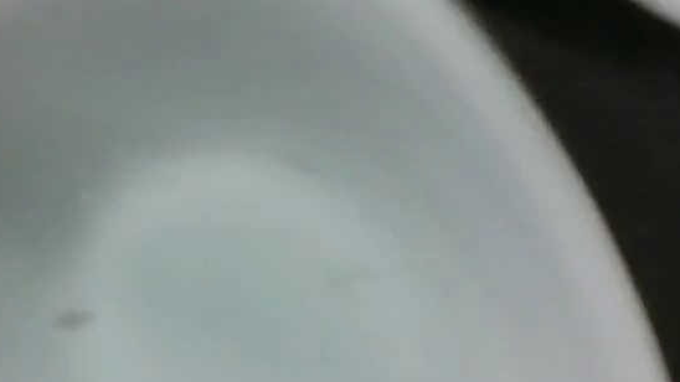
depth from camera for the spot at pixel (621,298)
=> About 18.8 cm from the camera.
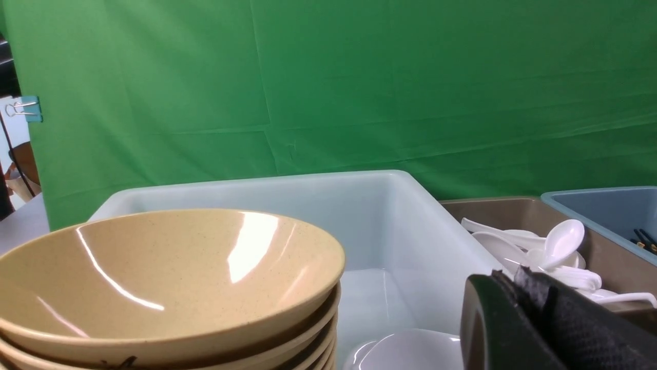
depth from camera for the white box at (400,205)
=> About 69.1 cm from the camera.
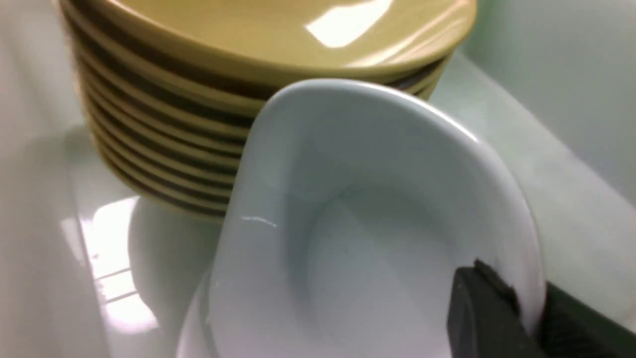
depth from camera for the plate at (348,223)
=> About 16.8 cm from the camera.
